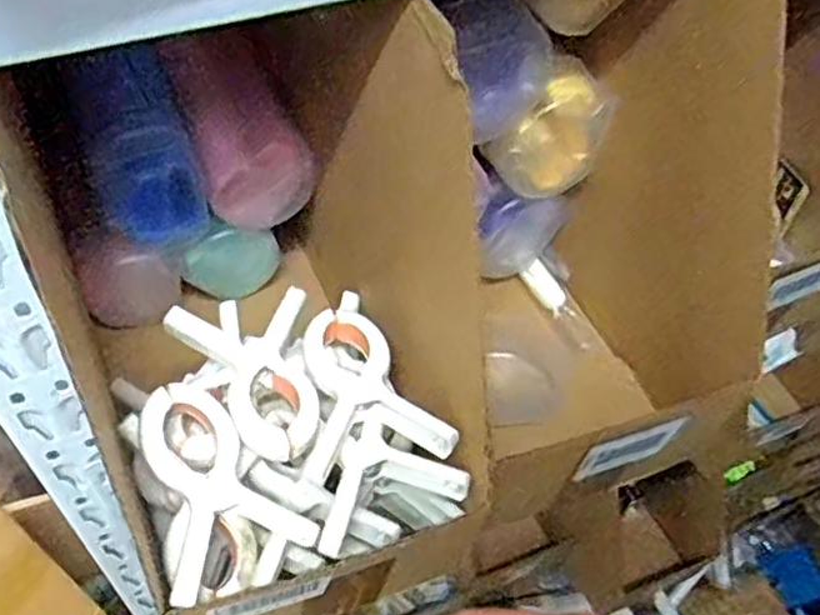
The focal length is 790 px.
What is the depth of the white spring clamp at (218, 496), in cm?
34.6
